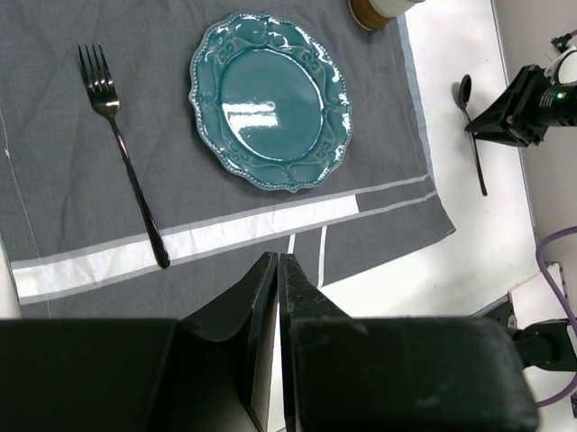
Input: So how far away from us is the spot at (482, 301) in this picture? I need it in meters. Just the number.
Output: 0.605
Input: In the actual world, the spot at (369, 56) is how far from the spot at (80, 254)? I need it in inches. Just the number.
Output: 17.1
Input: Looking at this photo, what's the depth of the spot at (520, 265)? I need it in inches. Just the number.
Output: 26.5
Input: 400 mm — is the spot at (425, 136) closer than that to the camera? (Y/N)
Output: N
